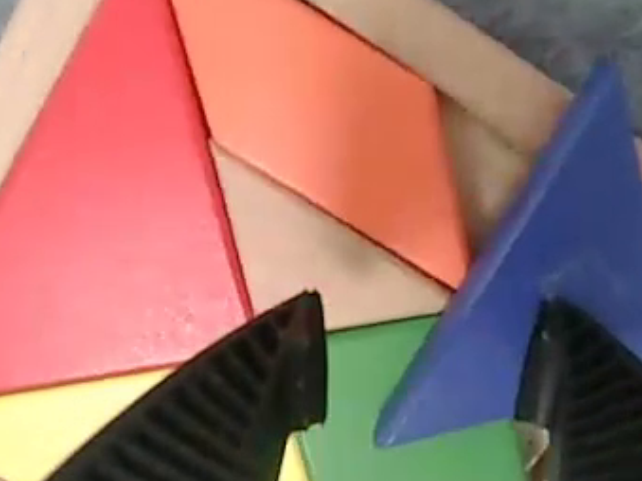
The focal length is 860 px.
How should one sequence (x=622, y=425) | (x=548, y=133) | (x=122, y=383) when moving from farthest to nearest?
1. (x=122, y=383)
2. (x=548, y=133)
3. (x=622, y=425)

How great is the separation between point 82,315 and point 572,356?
8.6 cm

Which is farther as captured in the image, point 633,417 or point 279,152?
point 279,152

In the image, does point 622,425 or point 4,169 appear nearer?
point 622,425

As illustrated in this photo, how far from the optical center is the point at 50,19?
0.135 m

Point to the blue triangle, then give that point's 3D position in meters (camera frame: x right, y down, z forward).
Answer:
(555, 245), at (0.035, 0.001, 0.126)

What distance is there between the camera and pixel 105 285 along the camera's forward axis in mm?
152

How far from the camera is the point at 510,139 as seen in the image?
0.127m

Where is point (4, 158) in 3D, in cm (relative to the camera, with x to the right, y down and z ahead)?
(-5.3, -1.4, 14.7)

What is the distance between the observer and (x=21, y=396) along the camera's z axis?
0.162 m

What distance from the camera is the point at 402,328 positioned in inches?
5.59

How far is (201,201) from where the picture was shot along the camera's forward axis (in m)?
0.143

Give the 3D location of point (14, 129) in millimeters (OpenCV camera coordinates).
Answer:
(-51, -18, 145)

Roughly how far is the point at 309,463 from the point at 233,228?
4.3cm

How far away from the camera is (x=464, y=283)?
0.134 meters

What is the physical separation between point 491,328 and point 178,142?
0.058 m

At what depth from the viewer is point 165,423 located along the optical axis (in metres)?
0.101

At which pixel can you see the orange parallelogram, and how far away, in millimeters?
(322, 112), 132 millimeters

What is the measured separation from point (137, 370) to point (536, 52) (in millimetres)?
87

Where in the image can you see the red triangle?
(91, 226)
